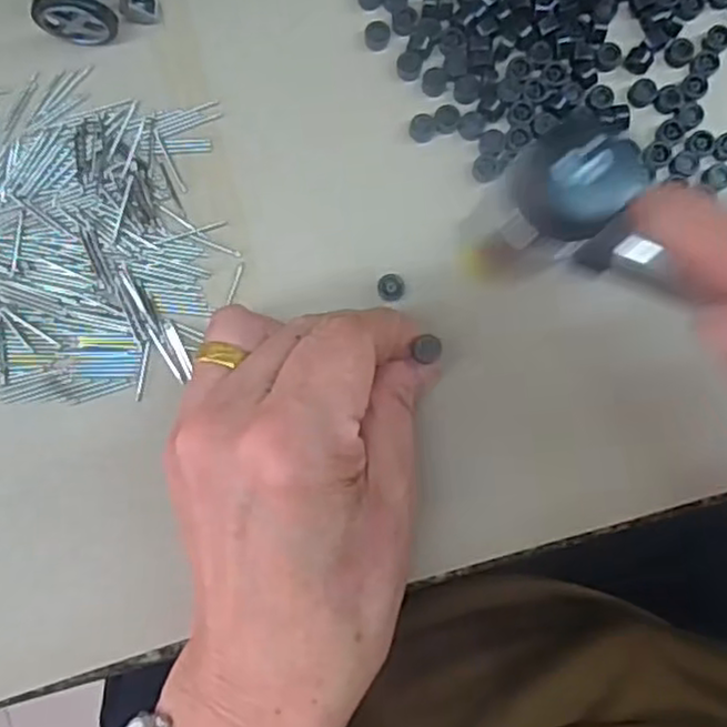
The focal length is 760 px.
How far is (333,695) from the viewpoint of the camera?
20.3 centimetres

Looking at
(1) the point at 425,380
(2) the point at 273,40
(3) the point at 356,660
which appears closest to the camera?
(3) the point at 356,660

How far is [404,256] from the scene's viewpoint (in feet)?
0.862

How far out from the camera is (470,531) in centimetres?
26.1

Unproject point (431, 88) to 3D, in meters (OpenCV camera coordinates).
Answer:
(0.024, -0.097, 0.266)

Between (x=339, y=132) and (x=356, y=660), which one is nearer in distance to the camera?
(x=356, y=660)

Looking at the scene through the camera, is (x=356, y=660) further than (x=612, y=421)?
No

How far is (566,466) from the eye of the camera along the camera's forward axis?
0.265m

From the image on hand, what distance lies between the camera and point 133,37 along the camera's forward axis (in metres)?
0.267

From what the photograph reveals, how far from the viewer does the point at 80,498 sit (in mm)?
253

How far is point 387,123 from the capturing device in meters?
0.264

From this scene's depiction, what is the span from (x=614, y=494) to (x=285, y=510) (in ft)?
0.419

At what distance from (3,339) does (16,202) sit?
0.158ft

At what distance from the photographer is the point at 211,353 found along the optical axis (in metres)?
0.227

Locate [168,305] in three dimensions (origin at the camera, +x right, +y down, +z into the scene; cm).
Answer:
(-6.8, -2.0, 25.9)

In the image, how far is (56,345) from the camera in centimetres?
25.6

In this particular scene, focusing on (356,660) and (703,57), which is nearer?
(356,660)

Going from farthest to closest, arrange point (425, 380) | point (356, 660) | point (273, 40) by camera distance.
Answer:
point (273, 40)
point (425, 380)
point (356, 660)

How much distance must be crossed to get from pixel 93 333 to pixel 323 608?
0.412ft

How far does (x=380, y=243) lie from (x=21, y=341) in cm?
12.8

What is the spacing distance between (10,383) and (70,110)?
0.325 ft

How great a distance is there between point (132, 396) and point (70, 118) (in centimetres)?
10.2

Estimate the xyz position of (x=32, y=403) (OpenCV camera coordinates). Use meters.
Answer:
(-0.112, 0.014, 0.254)
